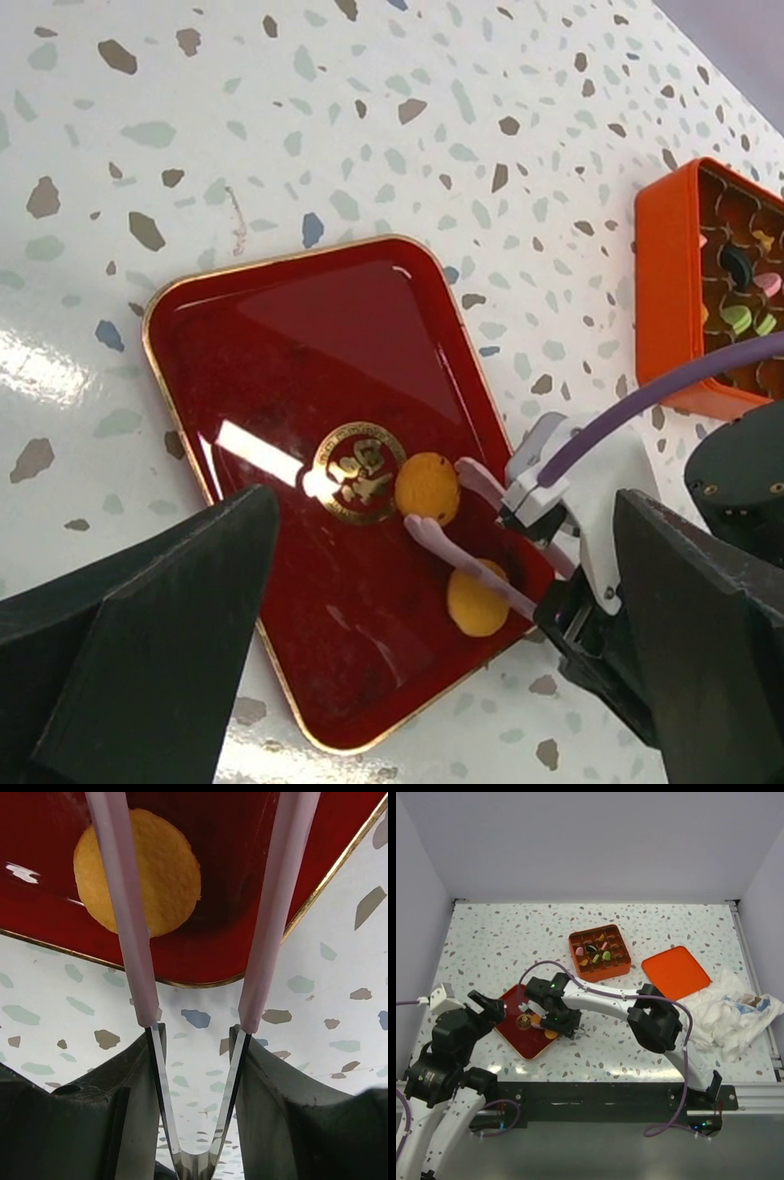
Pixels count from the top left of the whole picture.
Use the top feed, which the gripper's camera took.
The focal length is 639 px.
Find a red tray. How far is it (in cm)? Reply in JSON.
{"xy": [290, 362], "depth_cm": 33.6}
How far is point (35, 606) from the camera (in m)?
0.079
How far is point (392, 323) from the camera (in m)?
0.373
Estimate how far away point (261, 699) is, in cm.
29.8
